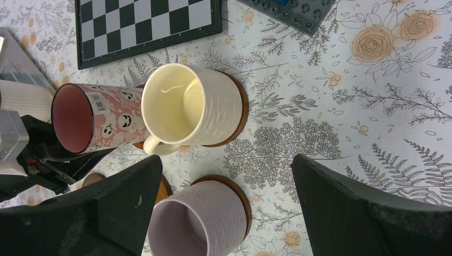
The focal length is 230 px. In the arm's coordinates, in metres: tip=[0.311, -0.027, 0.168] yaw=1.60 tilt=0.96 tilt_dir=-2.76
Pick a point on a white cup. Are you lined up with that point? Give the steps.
White cup: pixel (190, 98)
Where the gripper would land if it went straight down: (284, 145)
Offset right in the image ~ -0.126 m
Offset up in the image ~ 0.064 m
Image right, in the arm's axes = (cos(yaw), sin(yaw)) = (cos(1.60), sin(1.60)) = (-0.029, 1.000)
Image up, in the arm's axes = (-sin(yaw), cos(yaw)) = (-1.000, -0.029)
Move = offset right * image right + offset up * image up = -0.126 * (-0.029, 1.000) + 0.064 * (-1.000, -0.029) = (-0.060, -0.128) m
Target = tip + move = (0.311, -0.027) + (-0.060, -0.128) = (0.251, -0.155) m
Distance to move = sqrt((-0.060)**2 + (-0.128)**2) = 0.141 m
Lined up (within 0.02 m)? 0.141 >= 0.02, so no
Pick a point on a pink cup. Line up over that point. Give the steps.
Pink cup: pixel (98, 122)
Where the gripper would land if it went straight down: (284, 145)
Offset right in the image ~ -0.184 m
Offset up in the image ~ 0.027 m
Image right, in the arm's axes = (cos(yaw), sin(yaw)) = (cos(1.60), sin(1.60)) = (-0.029, 1.000)
Image up, in the arm's axes = (-sin(yaw), cos(yaw)) = (-1.000, -0.029)
Move = offset right * image right + offset up * image up = -0.184 * (-0.029, 1.000) + 0.027 * (-1.000, -0.029) = (-0.022, -0.185) m
Target = tip + move = (0.311, -0.027) + (-0.022, -0.185) = (0.289, -0.212) m
Distance to move = sqrt((-0.022)**2 + (-0.185)**2) = 0.186 m
Lined up to begin with (within 0.02 m)? 0.186 >= 0.02, so no
